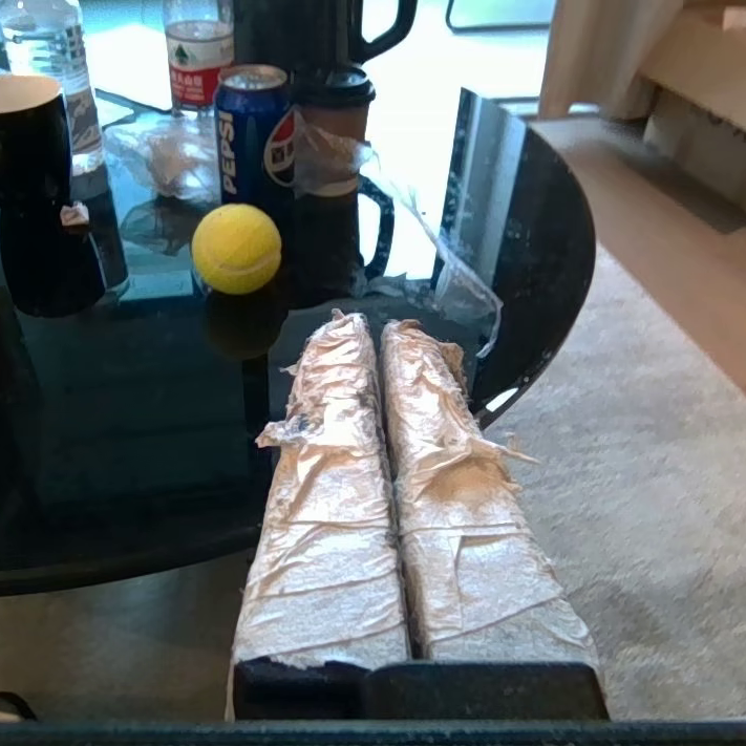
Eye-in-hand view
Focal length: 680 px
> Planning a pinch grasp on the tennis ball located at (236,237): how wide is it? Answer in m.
~0.064 m
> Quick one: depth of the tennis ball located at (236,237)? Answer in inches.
~18.9 in
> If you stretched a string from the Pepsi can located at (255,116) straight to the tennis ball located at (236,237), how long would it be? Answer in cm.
~12.0 cm
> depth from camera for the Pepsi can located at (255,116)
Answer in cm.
~53.4 cm
